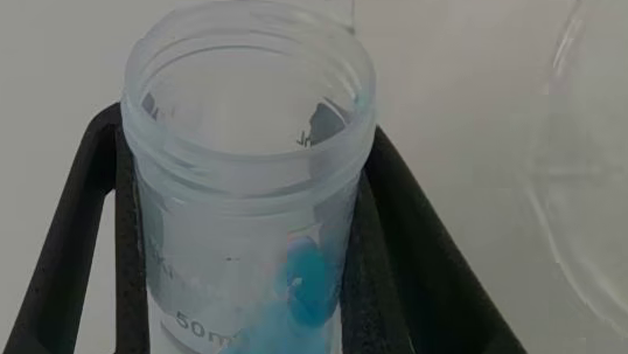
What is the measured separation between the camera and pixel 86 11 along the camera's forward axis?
0.35m

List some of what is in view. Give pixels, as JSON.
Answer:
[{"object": "clear test tube", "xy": [245, 230]}]

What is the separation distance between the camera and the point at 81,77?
34.1 cm

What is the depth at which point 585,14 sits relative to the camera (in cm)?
28.7

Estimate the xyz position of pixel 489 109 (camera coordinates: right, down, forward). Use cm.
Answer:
(6.9, -2.8, 32.6)

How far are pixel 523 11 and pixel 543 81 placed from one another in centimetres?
3.4

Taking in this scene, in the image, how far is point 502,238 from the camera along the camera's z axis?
1.055 ft

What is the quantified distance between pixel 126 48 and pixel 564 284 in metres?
0.21

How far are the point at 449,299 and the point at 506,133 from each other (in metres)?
0.23

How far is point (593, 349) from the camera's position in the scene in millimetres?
277

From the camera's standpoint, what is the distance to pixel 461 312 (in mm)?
91

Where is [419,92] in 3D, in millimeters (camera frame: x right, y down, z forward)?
(47, -39, 365)

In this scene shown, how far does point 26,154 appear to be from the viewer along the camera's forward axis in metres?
0.32

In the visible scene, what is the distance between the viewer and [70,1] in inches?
13.74
